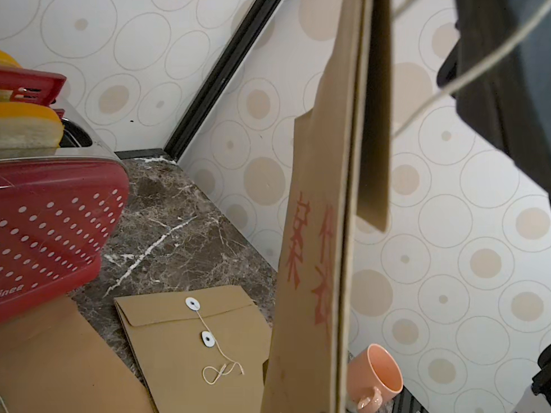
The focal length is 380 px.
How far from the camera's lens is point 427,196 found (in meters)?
0.726

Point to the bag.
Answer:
(318, 234)

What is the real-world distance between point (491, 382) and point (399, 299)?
0.825 feet

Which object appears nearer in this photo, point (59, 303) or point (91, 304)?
point (59, 303)

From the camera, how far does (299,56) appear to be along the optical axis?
798 millimetres

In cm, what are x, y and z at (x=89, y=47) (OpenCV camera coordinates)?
(-26.6, -21.6, 60.6)

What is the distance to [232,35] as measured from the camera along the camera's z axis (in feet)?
2.690

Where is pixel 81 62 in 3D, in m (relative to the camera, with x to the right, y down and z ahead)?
(-0.281, -0.199, 0.616)

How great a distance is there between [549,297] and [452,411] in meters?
0.318

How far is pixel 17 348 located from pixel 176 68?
0.523 meters

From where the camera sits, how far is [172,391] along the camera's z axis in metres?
0.489

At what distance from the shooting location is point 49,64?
585 millimetres

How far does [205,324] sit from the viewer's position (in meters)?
0.601

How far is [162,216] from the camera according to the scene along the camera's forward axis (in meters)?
0.726

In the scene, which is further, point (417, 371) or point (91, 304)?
point (417, 371)

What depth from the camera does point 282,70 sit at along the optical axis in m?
0.818

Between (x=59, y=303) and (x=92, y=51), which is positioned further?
(x=92, y=51)

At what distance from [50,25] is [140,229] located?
11.50 inches
